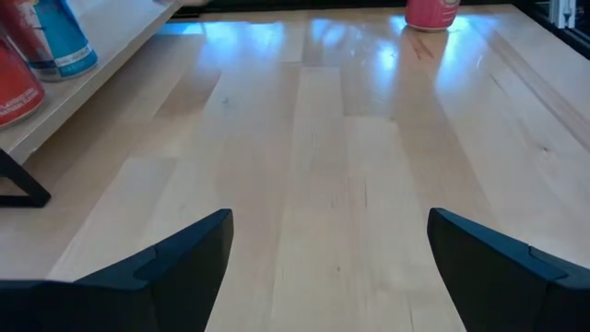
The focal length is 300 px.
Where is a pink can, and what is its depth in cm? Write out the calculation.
Pixel: (430, 14)
Endpoints: (406, 15), (455, 15)
Size in the image = 455 - 406 = 49 px
Actual size: about 6.2 cm
Depth = focal length * actual size / size in the image = 300 * 6.2 / 49 = 38.0 cm
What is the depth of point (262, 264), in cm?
18.0
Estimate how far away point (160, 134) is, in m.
0.275
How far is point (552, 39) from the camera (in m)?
0.377
